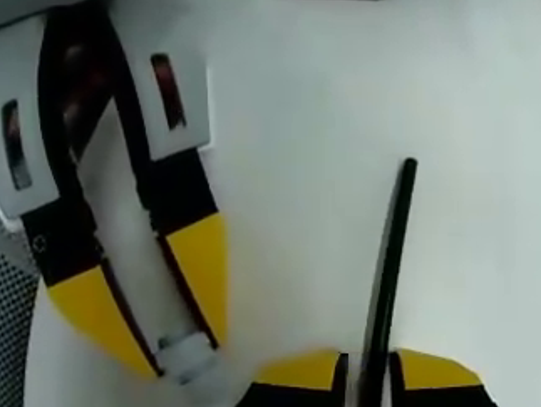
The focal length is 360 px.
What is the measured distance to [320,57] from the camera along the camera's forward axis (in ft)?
0.637

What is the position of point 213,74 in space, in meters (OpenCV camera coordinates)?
(-0.036, -0.074, 0.198)

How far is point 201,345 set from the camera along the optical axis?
4.56 inches

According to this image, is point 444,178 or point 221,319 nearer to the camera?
point 221,319

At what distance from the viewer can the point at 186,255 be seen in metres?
0.114

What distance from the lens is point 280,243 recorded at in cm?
14.7

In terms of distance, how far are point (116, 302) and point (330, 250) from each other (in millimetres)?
86

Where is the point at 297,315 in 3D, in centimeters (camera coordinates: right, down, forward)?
(0.9, 4.4, 13.3)

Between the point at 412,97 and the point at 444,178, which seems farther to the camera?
the point at 412,97

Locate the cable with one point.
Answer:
(392,248)

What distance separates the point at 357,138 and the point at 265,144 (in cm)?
4.5

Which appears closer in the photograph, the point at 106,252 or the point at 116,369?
the point at 116,369

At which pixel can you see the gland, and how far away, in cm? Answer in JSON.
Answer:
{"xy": [185, 354], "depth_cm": 11.4}

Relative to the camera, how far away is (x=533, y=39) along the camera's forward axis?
189 mm

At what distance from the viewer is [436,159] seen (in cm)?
15.5

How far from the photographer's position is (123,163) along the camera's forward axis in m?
0.178

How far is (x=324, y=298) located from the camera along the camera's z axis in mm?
135

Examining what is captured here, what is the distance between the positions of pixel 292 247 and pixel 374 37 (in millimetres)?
143

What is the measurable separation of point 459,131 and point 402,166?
0.040 m
